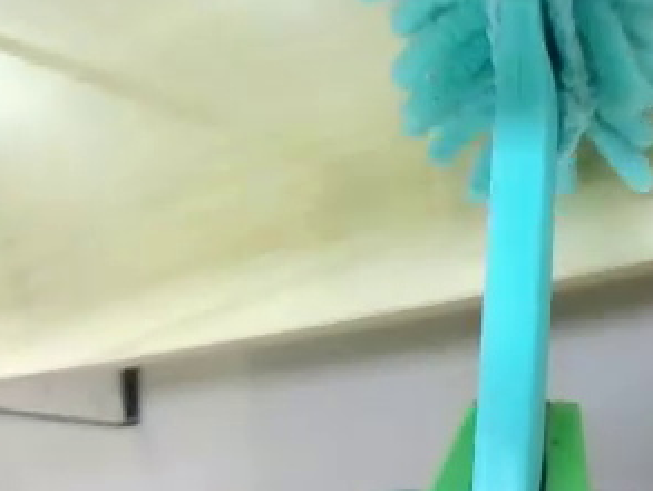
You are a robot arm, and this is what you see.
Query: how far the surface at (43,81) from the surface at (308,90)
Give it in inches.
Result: 7
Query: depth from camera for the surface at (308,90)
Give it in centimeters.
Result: 26
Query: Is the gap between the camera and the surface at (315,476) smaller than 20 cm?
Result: No.
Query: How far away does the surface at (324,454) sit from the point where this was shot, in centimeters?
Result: 43
